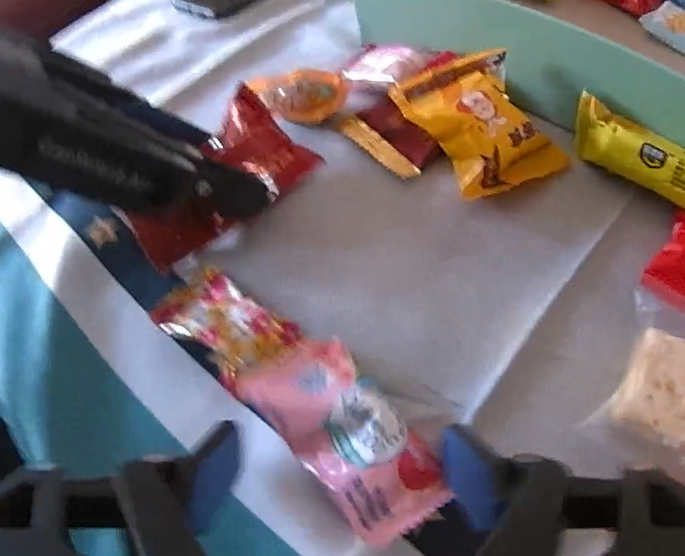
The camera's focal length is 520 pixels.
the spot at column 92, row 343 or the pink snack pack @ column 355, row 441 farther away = the spot at column 92, row 343
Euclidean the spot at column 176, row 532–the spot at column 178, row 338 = 134 millimetres
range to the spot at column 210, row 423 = 177 millimetres
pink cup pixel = not in frame
